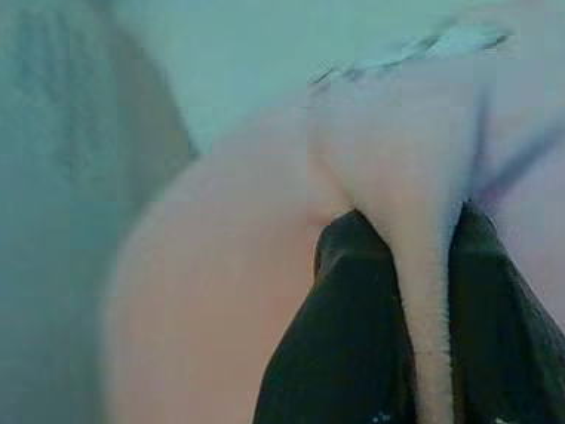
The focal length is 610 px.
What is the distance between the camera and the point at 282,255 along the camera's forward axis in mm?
117

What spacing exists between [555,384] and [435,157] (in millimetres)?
36

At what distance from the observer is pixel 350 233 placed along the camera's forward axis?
80 mm

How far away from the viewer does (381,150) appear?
0.302 feet

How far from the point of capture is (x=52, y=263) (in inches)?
13.88

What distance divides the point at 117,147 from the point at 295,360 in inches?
18.34

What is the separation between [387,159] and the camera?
3.51 inches

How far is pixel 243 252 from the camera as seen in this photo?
127 millimetres

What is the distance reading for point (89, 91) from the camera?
568mm

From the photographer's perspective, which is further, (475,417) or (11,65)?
(11,65)

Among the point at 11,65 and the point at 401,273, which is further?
the point at 11,65

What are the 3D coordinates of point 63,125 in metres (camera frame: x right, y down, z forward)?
(-0.164, -0.066, 0.478)

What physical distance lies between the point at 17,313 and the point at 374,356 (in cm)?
28.4

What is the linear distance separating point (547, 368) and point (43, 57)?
1.902ft

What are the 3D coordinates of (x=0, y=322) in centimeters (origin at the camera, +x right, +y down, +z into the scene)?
(-12.8, 5.0, 30.1)

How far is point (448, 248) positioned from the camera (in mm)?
75

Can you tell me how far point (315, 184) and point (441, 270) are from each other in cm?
4.3

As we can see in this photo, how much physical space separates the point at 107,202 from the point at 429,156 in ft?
1.23

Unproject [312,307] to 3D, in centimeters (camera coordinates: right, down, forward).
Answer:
(0.4, 1.1, 7.1)

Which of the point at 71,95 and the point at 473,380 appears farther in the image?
the point at 71,95

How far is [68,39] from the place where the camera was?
66.5 centimetres
